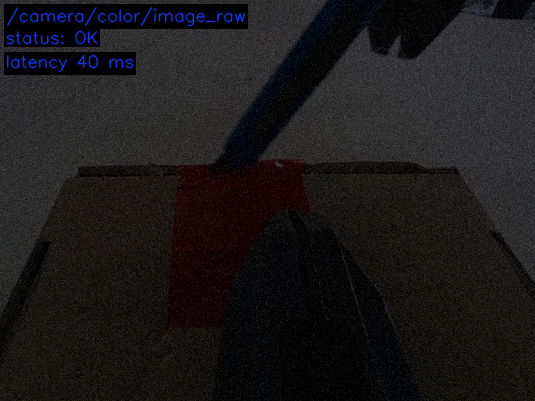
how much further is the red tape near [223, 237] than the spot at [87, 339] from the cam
2.1 centimetres more distance.
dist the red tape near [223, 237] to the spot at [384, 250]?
Close to 4.9 centimetres.
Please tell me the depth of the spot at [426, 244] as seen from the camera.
Close to 10.3 centimetres.
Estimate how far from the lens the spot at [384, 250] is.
It's roughly 9.9 centimetres from the lens.
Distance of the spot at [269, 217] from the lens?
Estimated at 9.9 centimetres.
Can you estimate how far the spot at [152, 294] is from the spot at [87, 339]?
~1.8 centimetres
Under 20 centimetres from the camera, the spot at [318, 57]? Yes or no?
yes
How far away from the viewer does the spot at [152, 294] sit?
That's 8.9 centimetres.
